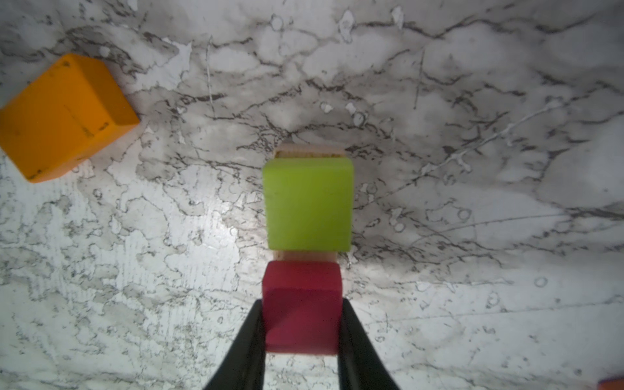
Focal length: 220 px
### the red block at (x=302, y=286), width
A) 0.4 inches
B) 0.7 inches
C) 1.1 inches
C

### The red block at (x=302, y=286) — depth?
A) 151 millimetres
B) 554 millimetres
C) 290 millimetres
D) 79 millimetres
D

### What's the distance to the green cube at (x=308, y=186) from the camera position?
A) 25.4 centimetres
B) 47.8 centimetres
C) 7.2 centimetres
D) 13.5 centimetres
C

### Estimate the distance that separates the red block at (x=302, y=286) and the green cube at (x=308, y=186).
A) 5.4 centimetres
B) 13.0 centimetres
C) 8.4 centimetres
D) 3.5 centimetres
D

